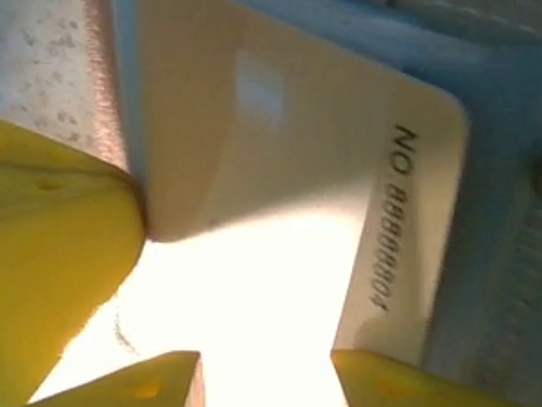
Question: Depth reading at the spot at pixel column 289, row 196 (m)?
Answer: 0.091 metres

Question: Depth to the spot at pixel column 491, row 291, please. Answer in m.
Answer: 0.077 metres

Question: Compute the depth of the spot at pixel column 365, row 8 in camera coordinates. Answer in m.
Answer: 0.073 metres

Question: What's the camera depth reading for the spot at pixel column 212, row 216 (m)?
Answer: 0.107 metres

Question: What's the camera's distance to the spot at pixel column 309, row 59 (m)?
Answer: 0.080 metres

